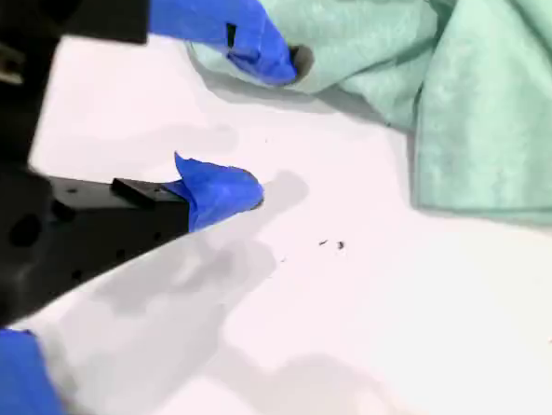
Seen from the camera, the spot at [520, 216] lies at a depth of 0.16 metres.
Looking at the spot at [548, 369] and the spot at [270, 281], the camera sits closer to the spot at [548, 369].
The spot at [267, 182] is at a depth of 0.21 metres.
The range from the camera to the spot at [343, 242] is 0.19 metres.
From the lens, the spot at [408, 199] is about 0.18 metres away.
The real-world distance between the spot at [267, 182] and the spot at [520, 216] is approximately 0.13 metres.
